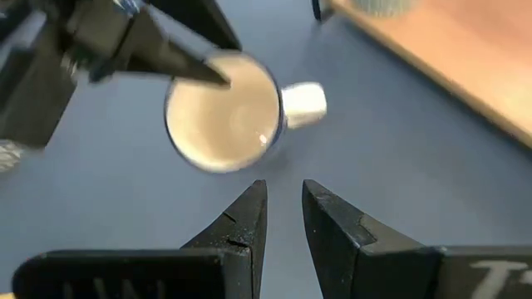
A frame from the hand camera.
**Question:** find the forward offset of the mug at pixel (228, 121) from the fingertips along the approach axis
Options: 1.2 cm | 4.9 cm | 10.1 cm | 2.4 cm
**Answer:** 10.1 cm

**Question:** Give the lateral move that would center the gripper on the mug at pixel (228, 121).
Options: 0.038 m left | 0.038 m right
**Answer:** 0.038 m left

